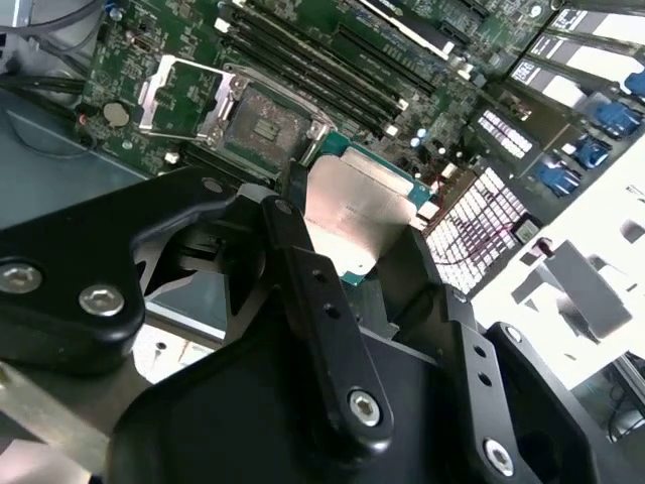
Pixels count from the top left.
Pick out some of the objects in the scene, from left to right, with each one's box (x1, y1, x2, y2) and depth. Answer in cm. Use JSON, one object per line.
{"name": "green motherboard", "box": [79, 0, 552, 182], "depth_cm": 31.6}
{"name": "black RAM slot", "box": [180, 143, 263, 190], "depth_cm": 35.9}
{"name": "black RAM slot", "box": [244, 17, 401, 122], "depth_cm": 31.5}
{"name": "black RAM slot", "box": [247, 2, 401, 102], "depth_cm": 31.5}
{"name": "black RAM slot", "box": [339, 25, 434, 96], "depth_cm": 31.0}
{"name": "black RAM slot", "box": [439, 21, 472, 47], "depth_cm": 28.9}

